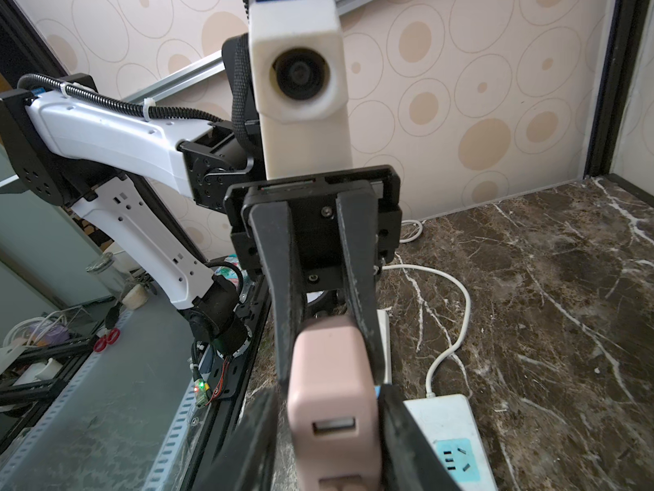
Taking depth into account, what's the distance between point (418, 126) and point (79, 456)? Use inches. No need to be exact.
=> 34 in
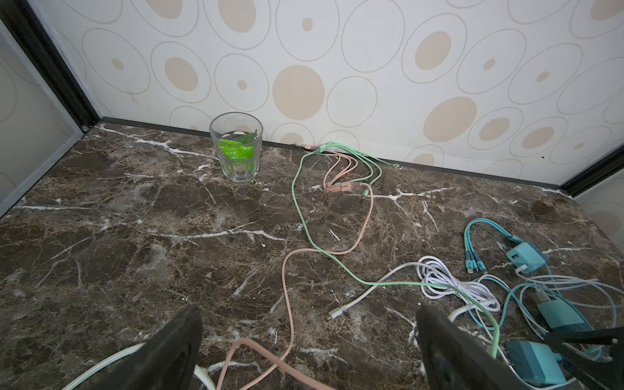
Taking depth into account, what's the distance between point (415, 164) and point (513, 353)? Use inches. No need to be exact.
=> 14 in
